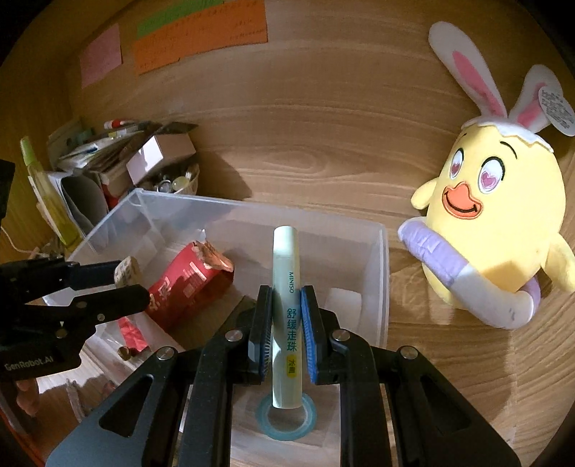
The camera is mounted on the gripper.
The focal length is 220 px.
Input: What's the z-distance of point (449, 116) from the camera?
Output: approx. 6.5 inches
Input: please estimate depth for point (110, 124)
Output: approx. 10.1 inches
Input: does point (251, 223) exceed 10 inches in distance from the camera
Return a boolean.
Output: false
Input: Is the camera closer to point (158, 226) than to point (438, 338)? Return a boolean.
Output: false
Input: How far does the camera sit from point (454, 132)?
Output: approx. 6.8 inches
Input: Does point (217, 298) sit beyond the 5 inches mark from the camera? Return a boolean.
Output: true
Input: How far do you reckon point (110, 124) is from point (449, 116)?
Output: approx. 19.4 inches
